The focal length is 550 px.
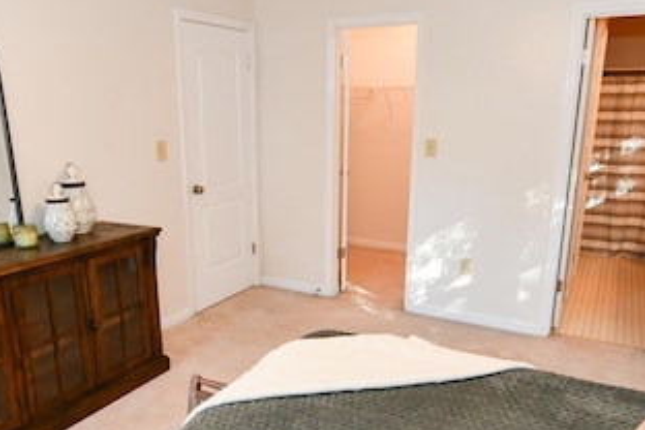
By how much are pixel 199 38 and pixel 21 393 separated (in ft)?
8.02

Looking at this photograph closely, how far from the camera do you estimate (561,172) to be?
11.2ft

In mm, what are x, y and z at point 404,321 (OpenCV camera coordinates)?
(578, 763, 3890)

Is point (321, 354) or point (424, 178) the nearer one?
point (321, 354)

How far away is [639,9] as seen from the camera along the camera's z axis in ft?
10.3

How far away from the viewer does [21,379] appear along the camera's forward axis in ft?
7.65

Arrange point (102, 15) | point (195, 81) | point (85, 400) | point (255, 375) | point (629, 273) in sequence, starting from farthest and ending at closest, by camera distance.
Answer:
point (629, 273), point (195, 81), point (102, 15), point (85, 400), point (255, 375)

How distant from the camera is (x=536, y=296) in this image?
11.9ft

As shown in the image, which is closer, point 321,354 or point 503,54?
point 321,354

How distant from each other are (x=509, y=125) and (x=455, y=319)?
138 cm

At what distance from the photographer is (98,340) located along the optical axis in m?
2.68

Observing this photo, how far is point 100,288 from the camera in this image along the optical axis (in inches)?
105

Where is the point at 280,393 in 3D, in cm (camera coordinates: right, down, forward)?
(-13, 53, 161)

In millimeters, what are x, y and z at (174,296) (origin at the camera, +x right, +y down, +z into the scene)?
(-1014, 568, 3761)

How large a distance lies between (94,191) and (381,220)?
338 centimetres

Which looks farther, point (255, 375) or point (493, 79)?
point (493, 79)

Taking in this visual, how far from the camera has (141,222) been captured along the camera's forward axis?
345cm

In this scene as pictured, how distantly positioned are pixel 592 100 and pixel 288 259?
8.24 feet

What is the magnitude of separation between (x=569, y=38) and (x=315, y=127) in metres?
1.78

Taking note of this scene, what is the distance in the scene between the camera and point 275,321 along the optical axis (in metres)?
3.87

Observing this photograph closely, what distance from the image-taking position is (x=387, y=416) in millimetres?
1516

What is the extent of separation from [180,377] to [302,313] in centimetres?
120

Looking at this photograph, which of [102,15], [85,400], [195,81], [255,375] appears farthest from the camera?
[195,81]
